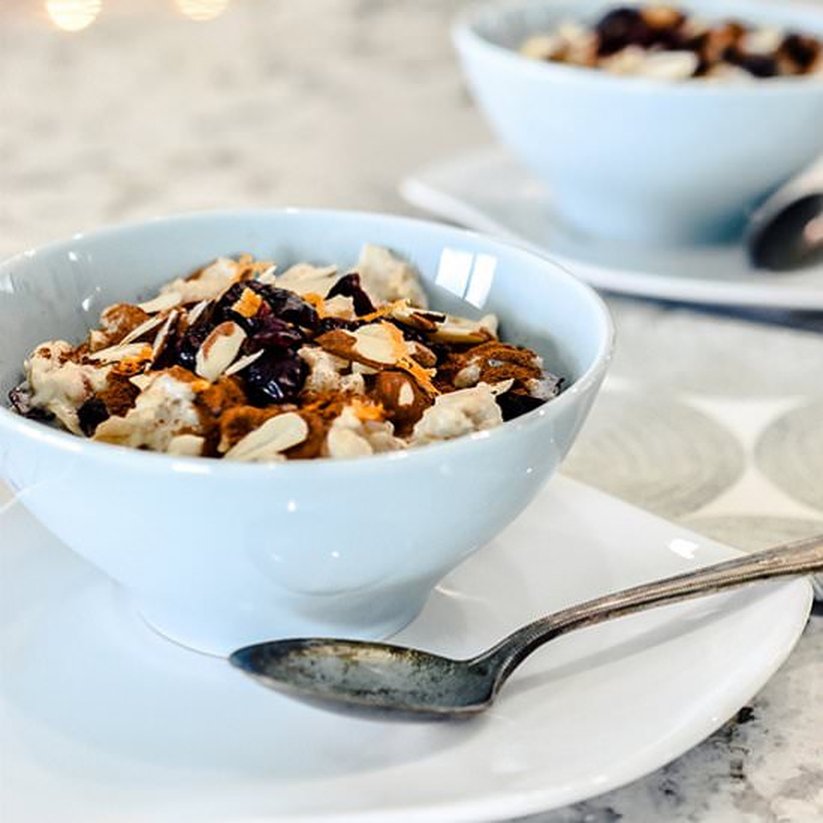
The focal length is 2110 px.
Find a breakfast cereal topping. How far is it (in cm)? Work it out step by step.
Pixel: (283, 367)
Endpoints: (14, 389), (539, 358)
Apparent span = √((539 − 14)² + (389 − 358)²) = 526 px
True span ≈ 11.0 cm
Depth = focal length × true span ÷ apparent span = 2110 × 11.0 ÷ 526 = 44.1 cm
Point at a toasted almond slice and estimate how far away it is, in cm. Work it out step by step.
Pixel: (271, 439)
Endpoints: (226, 458), (306, 422)
Apparent span = √((306 − 226)² + (458 − 422)²) = 88 px
True span ≈ 1.7 cm
Depth = focal length × true span ÷ apparent span = 2110 × 1.7 ÷ 88 = 40.8 cm
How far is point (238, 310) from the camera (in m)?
0.45
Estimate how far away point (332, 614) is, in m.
0.43
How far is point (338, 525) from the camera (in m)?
0.40
